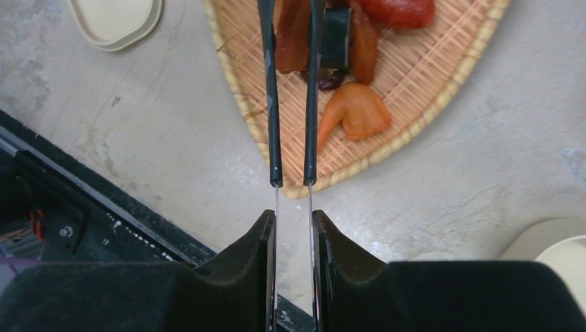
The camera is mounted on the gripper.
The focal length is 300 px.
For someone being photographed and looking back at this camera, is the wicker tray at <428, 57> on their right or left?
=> left
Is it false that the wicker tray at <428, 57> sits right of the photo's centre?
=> no
